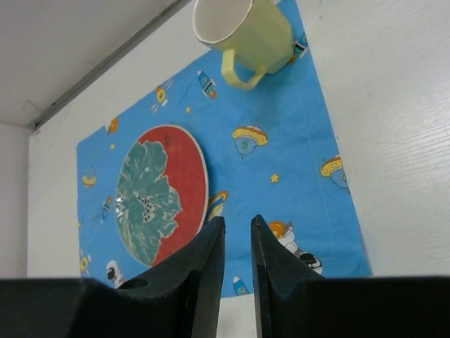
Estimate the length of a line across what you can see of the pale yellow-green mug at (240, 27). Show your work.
Actual span ≈ 8.1 cm
Edges: (212, 47), (274, 5)
Span in the image = √((274 − 212)² + (47 − 5)²) = 75 px
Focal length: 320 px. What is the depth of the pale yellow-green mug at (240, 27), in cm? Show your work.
Distance from the camera = focal length × actual span / span in the image = 320 × 8.1 / 75 = 34.6 cm
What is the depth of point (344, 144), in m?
0.348
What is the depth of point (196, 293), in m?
0.071
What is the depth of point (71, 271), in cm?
64.9
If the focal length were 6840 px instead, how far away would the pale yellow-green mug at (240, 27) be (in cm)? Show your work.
Distance from the camera = focal length × actual span / span in the image = 6840 × 8.1 / 75 = 738.7 cm
